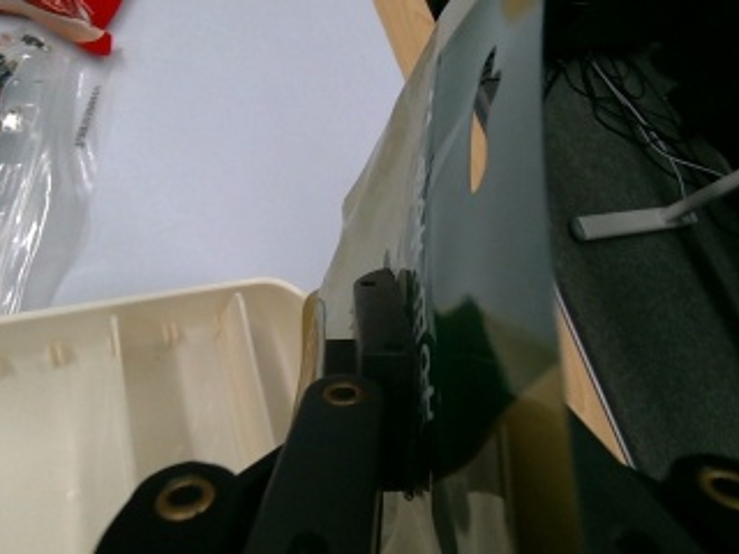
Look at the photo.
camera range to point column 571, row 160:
154.9 cm
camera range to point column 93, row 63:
29.7 cm
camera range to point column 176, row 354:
25.4 cm
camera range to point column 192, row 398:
25.0 cm
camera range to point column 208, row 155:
30.7 cm
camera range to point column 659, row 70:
191.3 cm
